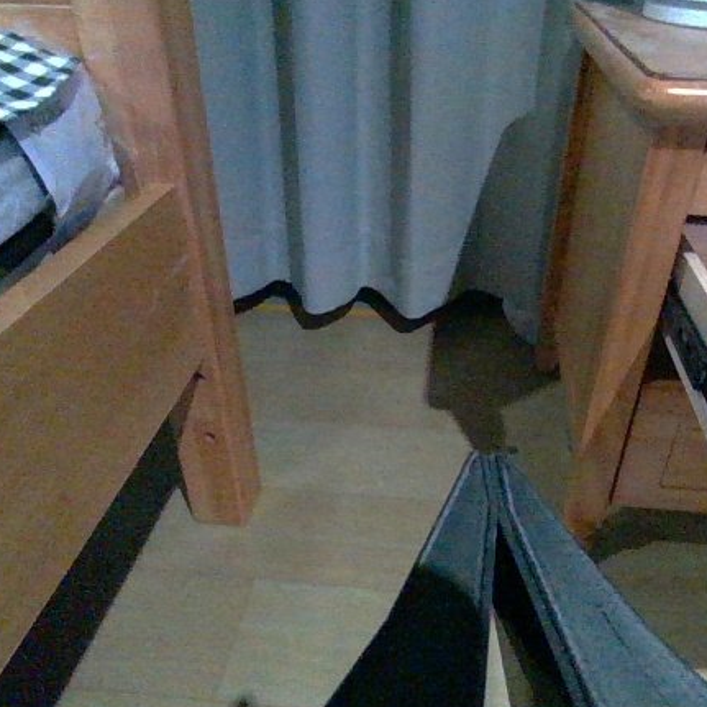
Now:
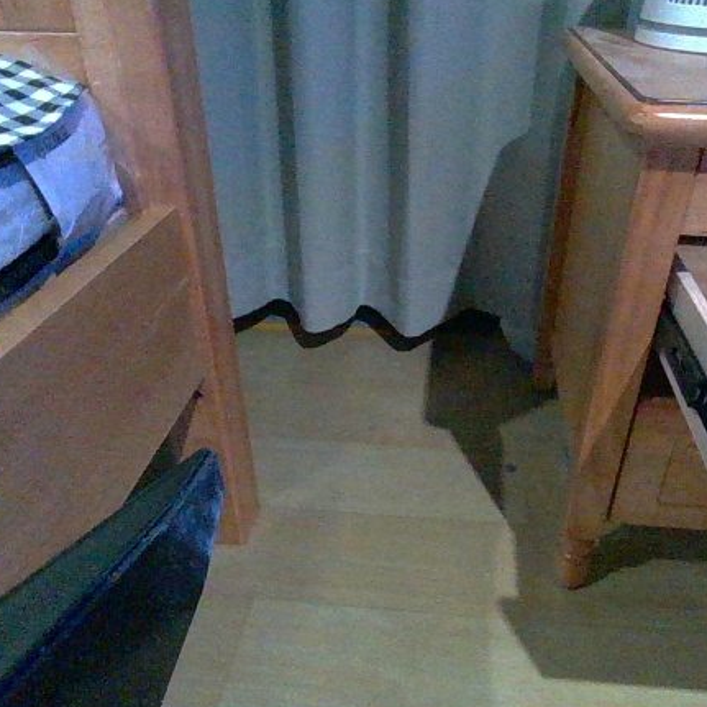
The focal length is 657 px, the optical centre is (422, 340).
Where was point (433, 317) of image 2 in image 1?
[435, 298]
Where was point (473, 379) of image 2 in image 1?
[475, 362]
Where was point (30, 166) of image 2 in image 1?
[24, 142]
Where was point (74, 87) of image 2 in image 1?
[69, 61]
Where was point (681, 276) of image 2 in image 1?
[688, 257]
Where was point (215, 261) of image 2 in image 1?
[215, 241]
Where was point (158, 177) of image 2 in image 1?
[156, 155]
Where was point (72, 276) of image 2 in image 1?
[69, 255]
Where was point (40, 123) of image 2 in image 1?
[33, 98]
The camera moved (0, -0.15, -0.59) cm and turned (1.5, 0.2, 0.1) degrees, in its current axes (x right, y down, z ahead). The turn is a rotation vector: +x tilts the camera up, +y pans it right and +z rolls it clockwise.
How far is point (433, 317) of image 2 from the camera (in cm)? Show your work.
In image 1: (435, 298)
Lens distortion: small
With the camera's turn undone = (435, 298) rotated by (-1.5, -0.2, -0.1) degrees = (433, 315)
Disparity in y = 315 − 317 = -2 px, too small to triangulate
Estimated depth ≈ 101.7 cm
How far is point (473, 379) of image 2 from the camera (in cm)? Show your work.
In image 1: (475, 362)
Lens distortion: small
With the camera's turn undone = (475, 362) rotated by (-1.5, -0.2, -0.1) degrees = (473, 379)
Disparity in x = 473 − 473 = 0 px, too small to triangulate
Estimated depth ≈ 100.6 cm
